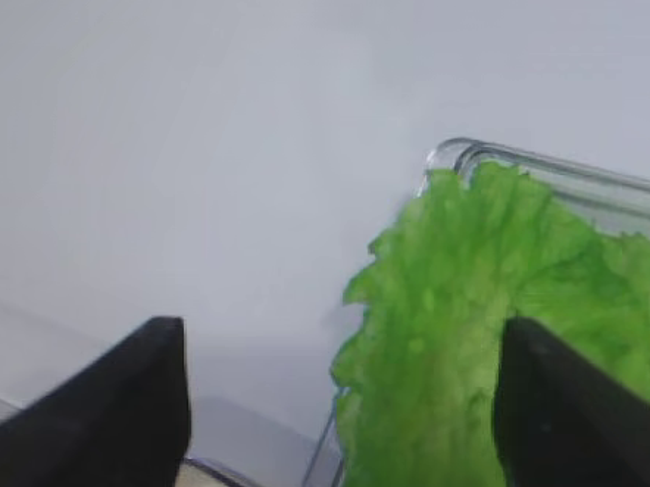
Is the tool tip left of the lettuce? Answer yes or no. Yes.
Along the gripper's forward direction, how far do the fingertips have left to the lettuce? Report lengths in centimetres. 8.1cm or so.
